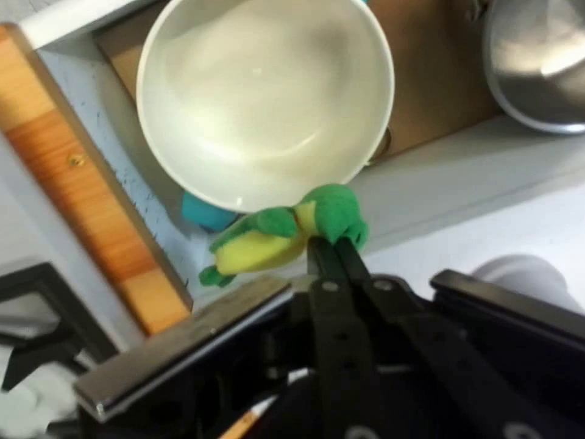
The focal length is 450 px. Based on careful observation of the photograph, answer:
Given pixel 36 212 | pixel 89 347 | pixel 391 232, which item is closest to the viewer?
pixel 36 212

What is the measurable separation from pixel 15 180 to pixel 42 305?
6.1cm

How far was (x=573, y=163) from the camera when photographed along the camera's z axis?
235 mm

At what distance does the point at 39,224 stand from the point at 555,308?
185mm

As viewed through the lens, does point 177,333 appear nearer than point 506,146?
Yes

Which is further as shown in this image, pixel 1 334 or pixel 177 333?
pixel 1 334

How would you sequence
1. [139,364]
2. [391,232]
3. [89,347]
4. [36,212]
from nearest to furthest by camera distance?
[139,364]
[36,212]
[89,347]
[391,232]

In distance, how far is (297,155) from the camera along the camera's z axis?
25.6 cm

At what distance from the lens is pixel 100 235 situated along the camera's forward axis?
212 millimetres

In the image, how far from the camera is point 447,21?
262 mm

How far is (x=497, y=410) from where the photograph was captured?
75 millimetres

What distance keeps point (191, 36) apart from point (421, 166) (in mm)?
158

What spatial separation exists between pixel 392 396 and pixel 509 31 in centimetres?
23.7

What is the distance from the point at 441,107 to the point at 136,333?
0.742ft

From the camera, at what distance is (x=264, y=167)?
10.09 inches

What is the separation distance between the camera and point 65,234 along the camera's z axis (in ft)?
0.635

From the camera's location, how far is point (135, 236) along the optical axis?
21.5cm

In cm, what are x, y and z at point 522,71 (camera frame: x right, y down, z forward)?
(12.8, -8.2, 25.9)

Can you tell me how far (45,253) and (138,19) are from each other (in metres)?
0.140

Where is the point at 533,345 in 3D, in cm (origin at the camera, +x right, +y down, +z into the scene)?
(5.5, 2.9, 10.7)

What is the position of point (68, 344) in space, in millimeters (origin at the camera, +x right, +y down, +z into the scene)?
(-107, 60, 206)

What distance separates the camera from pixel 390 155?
304 mm

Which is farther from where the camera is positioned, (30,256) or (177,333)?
(30,256)
